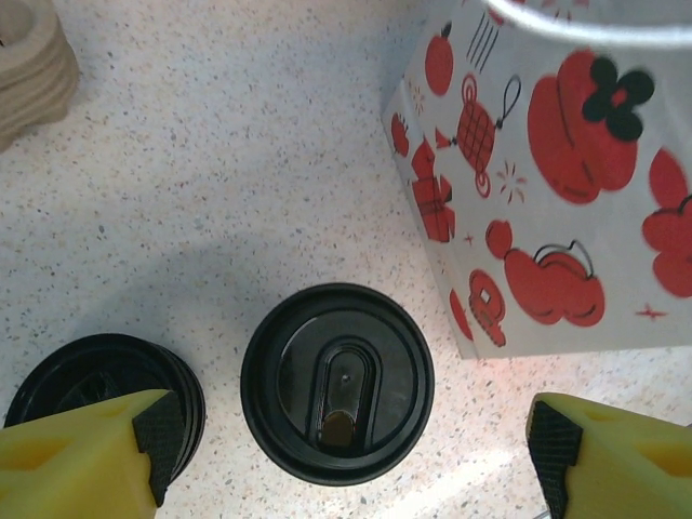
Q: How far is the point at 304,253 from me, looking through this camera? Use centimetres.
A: about 31.4 cm
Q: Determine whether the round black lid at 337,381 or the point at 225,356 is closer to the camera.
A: the round black lid at 337,381
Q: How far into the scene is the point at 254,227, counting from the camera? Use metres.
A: about 0.311 m
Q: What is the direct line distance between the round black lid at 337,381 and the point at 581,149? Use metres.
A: about 0.135 m
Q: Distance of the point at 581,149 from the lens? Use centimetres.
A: about 16.2 cm
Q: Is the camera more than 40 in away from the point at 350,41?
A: no
